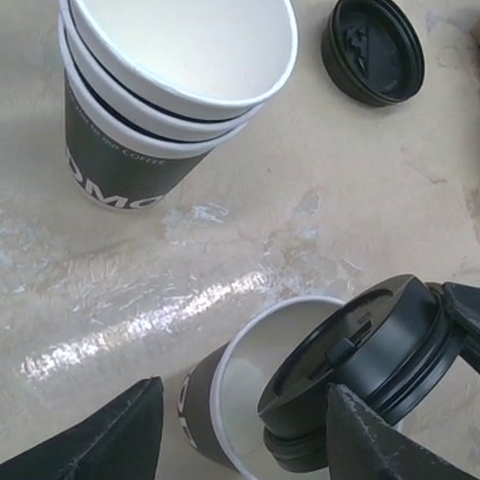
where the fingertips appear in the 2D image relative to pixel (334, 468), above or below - Above.
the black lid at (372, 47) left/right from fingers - 3.6 inches right.
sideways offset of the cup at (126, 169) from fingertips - 2.3 inches left.
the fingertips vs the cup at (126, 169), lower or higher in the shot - Lower.
